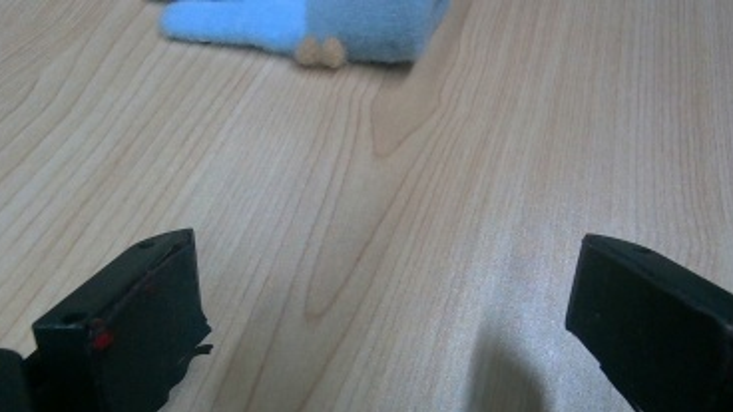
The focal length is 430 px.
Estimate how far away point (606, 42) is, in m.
0.172
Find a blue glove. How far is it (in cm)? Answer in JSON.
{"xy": [327, 32], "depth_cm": 15.7}
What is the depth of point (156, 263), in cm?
7.7
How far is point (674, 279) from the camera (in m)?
0.070
